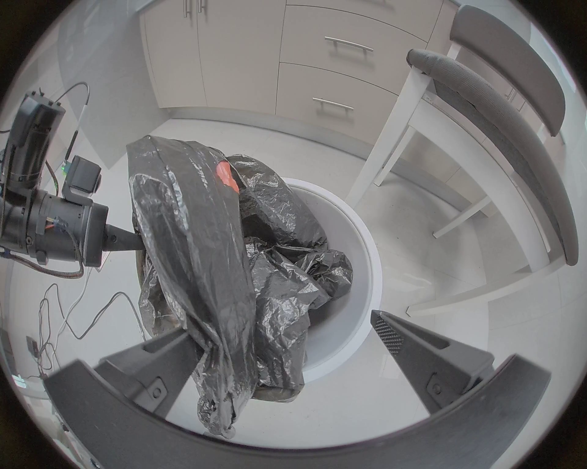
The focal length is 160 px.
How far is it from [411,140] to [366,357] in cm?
74.5

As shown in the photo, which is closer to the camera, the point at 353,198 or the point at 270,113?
the point at 353,198

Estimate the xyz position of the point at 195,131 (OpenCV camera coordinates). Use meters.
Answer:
(-0.511, -0.543, 0.662)

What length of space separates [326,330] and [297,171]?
1.770 feet

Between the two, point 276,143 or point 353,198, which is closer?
point 353,198

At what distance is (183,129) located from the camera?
0.670 metres

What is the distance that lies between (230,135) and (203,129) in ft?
0.643

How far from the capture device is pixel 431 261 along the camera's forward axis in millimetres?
464

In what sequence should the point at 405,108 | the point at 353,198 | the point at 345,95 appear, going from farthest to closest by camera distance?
the point at 345,95, the point at 353,198, the point at 405,108

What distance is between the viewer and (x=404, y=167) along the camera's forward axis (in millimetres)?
610

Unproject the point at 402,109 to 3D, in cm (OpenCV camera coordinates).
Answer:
(13.7, -15.7, 14.0)

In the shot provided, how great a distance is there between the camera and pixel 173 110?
68.1cm

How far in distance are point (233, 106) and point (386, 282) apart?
0.933 meters

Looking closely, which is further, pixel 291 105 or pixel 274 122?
pixel 274 122

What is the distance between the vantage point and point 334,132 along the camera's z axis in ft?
2.010

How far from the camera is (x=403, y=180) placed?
0.650m

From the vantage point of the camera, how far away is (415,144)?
18.62 inches

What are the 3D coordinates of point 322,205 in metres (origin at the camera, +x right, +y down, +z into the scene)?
(0.041, -0.040, 0.212)

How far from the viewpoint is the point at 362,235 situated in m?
0.180

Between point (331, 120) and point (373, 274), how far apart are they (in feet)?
2.061

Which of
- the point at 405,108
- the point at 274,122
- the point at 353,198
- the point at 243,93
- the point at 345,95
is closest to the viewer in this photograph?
the point at 405,108

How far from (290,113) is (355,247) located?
643mm

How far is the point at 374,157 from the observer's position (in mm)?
213
